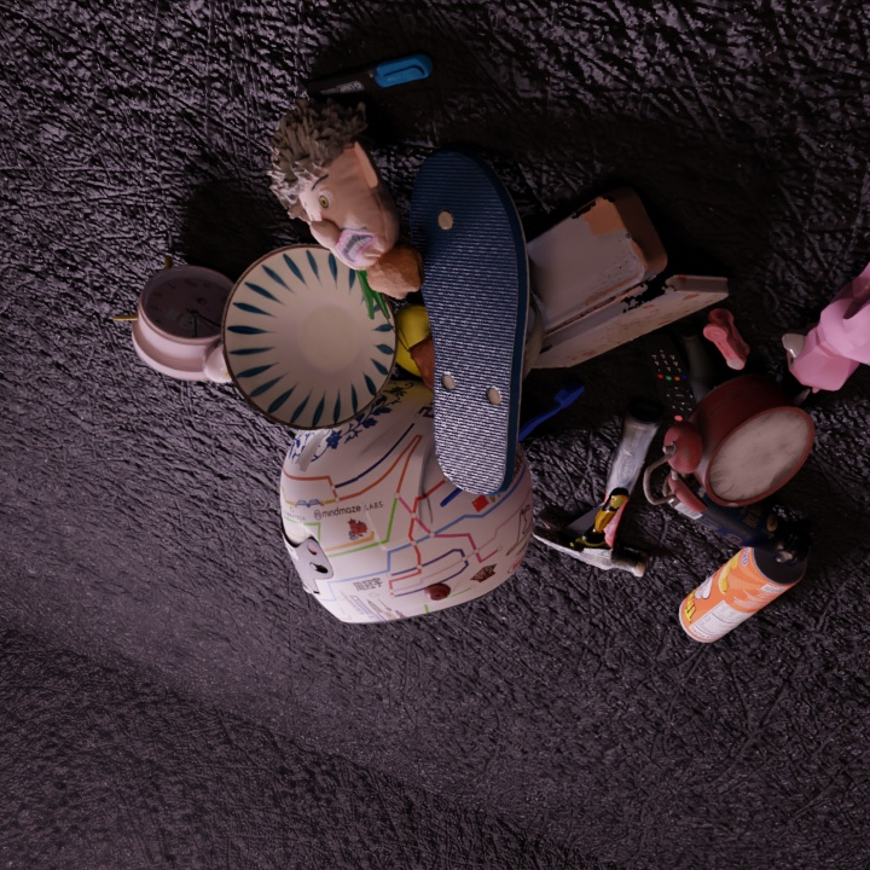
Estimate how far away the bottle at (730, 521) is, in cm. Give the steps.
Opposite edges: (668, 485), (810, 548)
Real size parallel to the image plane ≈ 15.7 cm
Size in pixels = √((810 - 668)² + (548 - 485)²) = 155 px
Focal length ≈ 1110 px
Distance from the camera = focal length · real size / size in pixels = 1110 · 15.7 / 155 = 112.4 cm
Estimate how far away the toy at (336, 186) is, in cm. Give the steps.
Opposite edges: (315, 98), (390, 296)
Real size parallel to the image plane ≈ 17.1 cm
Size in pixels = √((390 - 315)² + (296 - 98)²) = 212 px
Distance from the camera = focal length · real size / size in pixels = 1110 · 17.1 / 212 = 89.5 cm
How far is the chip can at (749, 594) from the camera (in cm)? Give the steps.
Opposite edges: (690, 638), (804, 557)
Real size parallel to the image plane ≈ 15.7 cm
Size in pixels = √((804 - 690)² + (638 - 557)²) = 140 px
Distance from the camera = focal length · real size / size in pixels = 1110 · 15.7 / 140 = 124.5 cm
